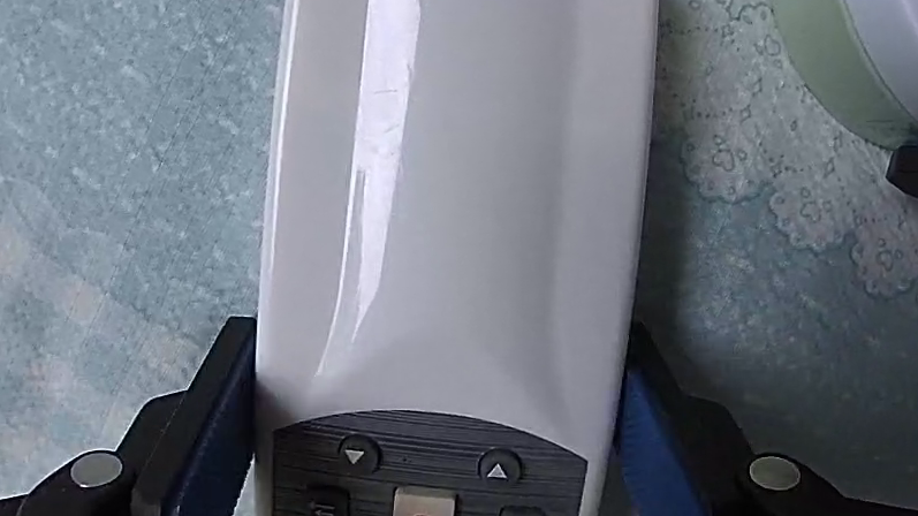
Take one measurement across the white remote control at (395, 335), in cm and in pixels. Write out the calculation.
Physical span ≈ 5.6 cm
Endpoints: (257, 323), (625, 355)
Span in pixels = sqrt((625 - 257)^2 + (355 - 323)^2) = 369 px
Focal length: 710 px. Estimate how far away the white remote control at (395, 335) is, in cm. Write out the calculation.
Depth = focal length * physical span / span in pixels = 710 * 5.6 / 369 = 10.8 cm
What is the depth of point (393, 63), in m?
0.102
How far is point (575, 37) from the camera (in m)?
0.101
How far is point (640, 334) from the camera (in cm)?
11.1
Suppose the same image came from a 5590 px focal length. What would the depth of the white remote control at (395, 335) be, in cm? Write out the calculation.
Depth = focal length * physical span / span in pixels = 5590 * 5.6 / 369 = 84.8 cm
